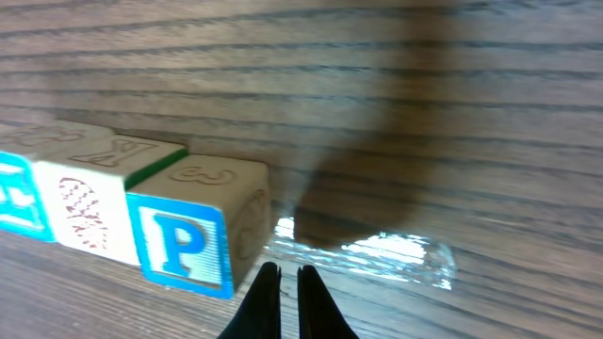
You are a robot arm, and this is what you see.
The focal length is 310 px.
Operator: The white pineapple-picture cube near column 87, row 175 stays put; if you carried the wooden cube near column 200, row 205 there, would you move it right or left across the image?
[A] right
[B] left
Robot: B
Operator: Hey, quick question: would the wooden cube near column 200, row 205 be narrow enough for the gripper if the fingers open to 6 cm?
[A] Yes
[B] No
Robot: A
